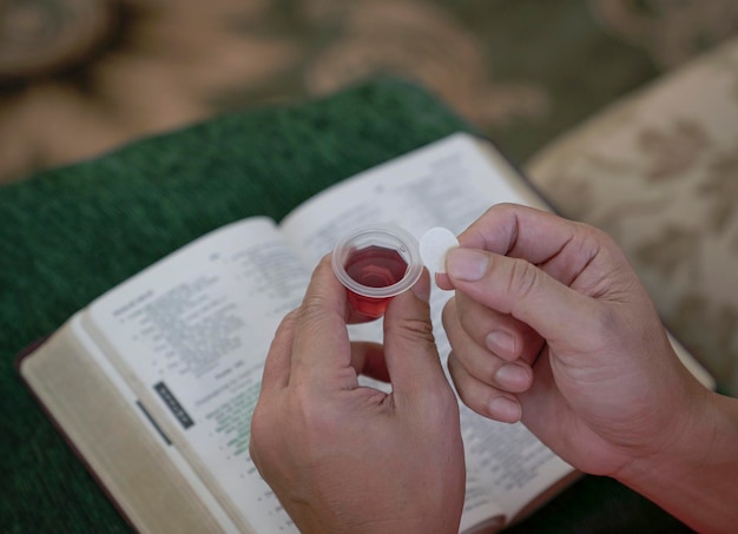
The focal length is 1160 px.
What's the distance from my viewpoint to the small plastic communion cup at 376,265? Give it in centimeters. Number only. 52.9
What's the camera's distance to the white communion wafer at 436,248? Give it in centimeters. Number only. 51.1
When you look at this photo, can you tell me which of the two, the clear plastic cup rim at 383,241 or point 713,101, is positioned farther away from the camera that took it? point 713,101
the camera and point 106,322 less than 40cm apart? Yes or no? no
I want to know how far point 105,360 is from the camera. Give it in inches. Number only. 21.9
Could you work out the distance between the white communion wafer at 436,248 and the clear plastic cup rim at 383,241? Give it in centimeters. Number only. 2.8
